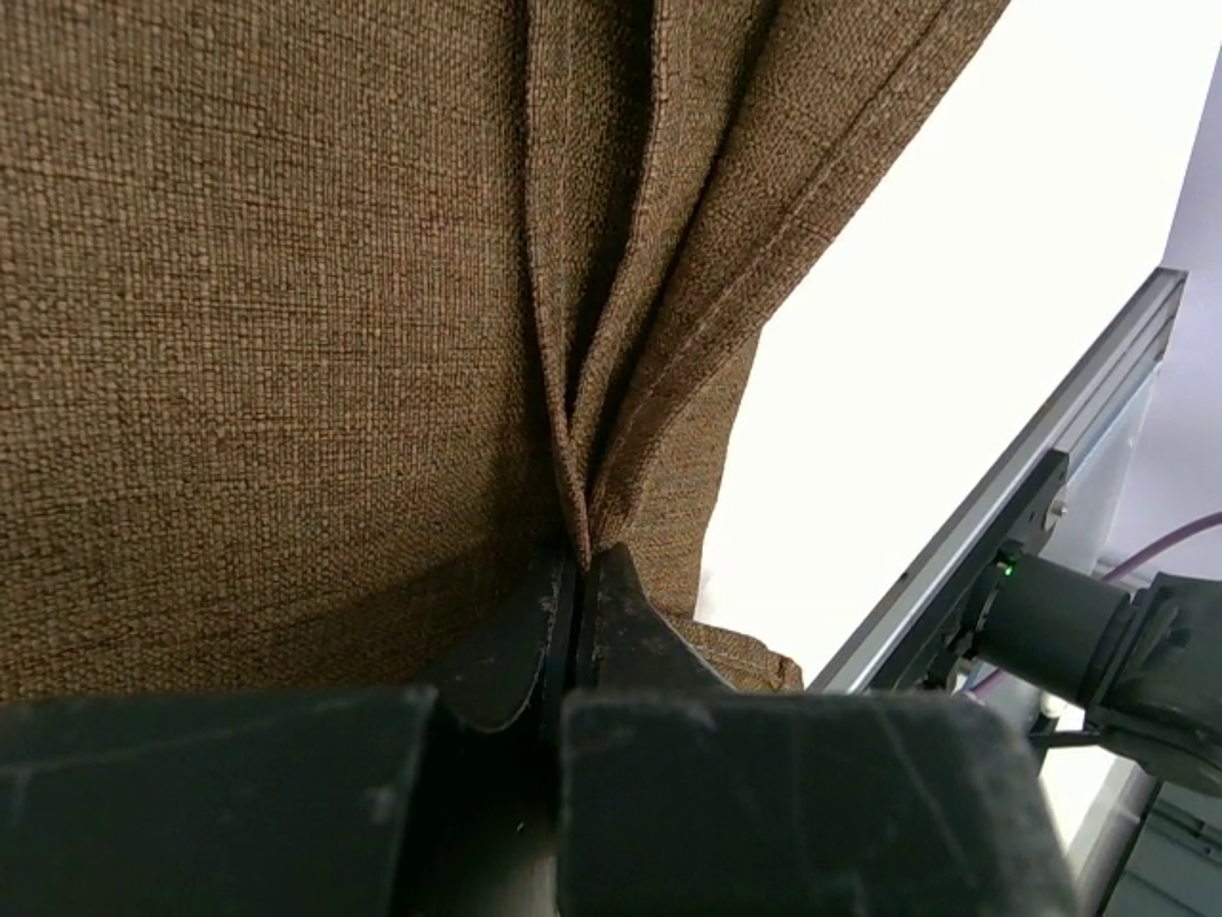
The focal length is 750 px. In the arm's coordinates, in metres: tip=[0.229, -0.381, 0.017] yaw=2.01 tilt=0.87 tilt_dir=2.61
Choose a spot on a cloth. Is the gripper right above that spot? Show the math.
Cloth: pixel (289, 287)
Going straight down, the gripper lands at: (587, 550)
Offset right in the image ≈ -0.050 m
Offset up in the image ≈ 0.060 m
Image right, in the arm's axes = (cos(yaw), sin(yaw)) = (cos(2.01), sin(2.01)) = (-0.425, 0.905)
Image up, in the arm's axes = (-sin(yaw), cos(yaw)) = (-0.905, -0.425)
Move = offset right · image right + offset up · image up = -0.050 · (-0.425, 0.905) + 0.060 · (-0.905, -0.425) = (-0.033, -0.071) m
Target = tip + move = (0.229, -0.381) + (-0.033, -0.071) = (0.196, -0.452) m
Length of the move = √((-0.033)² + (-0.071)²) = 0.078 m
Lined up (within 0.02 m)? 0.078 ≥ 0.02, so no
